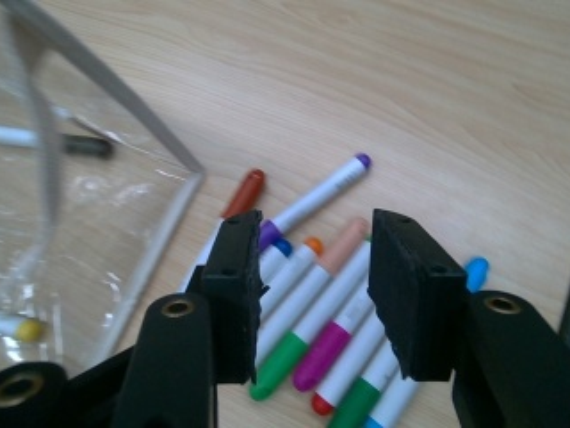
### is the markers at [325, 302] more distant from the lens than point [287, 75]
(A) Yes (B) No
(B) No

### is point [353, 321] more distant from the lens than the pouch at [84, 161]
(A) Yes (B) No
(B) No

### is point [287, 248] more distant from the lens than point [364, 407]
(A) Yes (B) No
(A) Yes

### is point [116, 45] more distant from the lens than point [102, 259]
(A) No (B) Yes
(B) Yes

